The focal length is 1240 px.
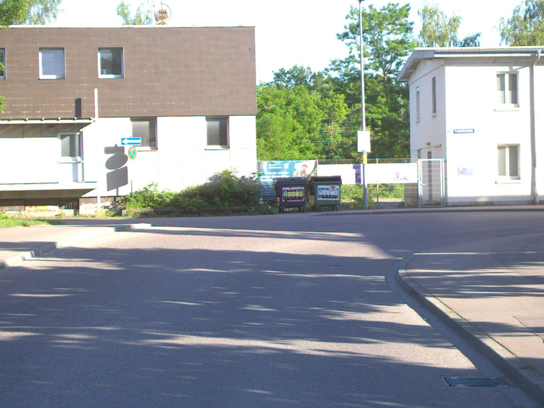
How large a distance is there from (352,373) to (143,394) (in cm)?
184

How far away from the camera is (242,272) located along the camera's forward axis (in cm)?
1970

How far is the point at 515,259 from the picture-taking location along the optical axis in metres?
20.2

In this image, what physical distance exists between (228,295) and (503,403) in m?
7.72

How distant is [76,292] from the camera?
16.8m

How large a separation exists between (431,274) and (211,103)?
3325 centimetres

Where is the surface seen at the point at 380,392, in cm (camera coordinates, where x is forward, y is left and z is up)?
(901, -79, -136)

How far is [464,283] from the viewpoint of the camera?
1643 cm

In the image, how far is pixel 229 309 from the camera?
1427 centimetres

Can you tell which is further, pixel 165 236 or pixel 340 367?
pixel 165 236

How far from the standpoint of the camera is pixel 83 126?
49921mm

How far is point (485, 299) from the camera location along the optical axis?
47.2 ft

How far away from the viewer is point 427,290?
51.4ft

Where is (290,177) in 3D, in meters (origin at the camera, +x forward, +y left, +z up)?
(49.82, -0.76, 1.04)

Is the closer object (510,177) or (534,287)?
(534,287)

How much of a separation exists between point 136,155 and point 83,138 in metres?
2.23

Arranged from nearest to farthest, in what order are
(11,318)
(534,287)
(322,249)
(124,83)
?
(11,318)
(534,287)
(322,249)
(124,83)

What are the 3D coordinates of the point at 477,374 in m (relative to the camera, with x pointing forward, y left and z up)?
(9.78, -1.62, -1.34)

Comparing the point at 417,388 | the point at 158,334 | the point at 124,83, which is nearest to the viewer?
the point at 417,388

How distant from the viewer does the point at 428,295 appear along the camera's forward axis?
1567cm

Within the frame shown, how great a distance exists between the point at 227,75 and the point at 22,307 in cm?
3597

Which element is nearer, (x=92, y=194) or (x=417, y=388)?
(x=417, y=388)

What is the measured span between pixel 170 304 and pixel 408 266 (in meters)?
7.26
